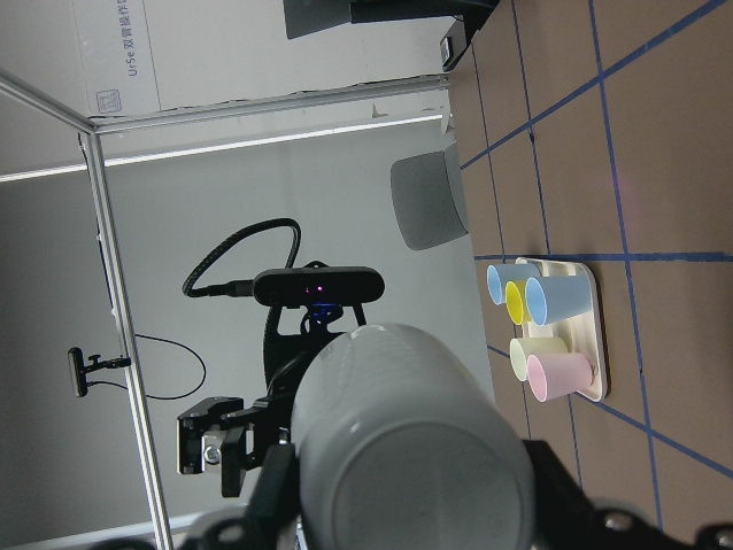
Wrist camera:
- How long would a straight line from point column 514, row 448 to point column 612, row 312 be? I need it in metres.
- In the real scene, point column 514, row 448 and point column 612, row 312 are separated by 0.71 m, point to point.
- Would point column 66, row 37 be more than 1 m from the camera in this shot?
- yep
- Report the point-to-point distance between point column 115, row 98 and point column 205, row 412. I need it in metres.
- Measured in 3D, the distance from point column 115, row 98 to point column 205, row 412 is 2.59 m.
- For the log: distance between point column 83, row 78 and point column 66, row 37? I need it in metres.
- The distance of point column 83, row 78 from point column 66, row 37 is about 0.20 m.
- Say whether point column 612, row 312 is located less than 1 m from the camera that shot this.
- yep
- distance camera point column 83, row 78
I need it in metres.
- The depth of point column 83, row 78 is 2.45 m.
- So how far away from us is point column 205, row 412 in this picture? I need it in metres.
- Relative to the camera, point column 205, row 412 sits at a depth of 0.28 m.
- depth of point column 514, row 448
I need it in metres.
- The z-distance from the camera to point column 514, row 448 is 0.13 m.
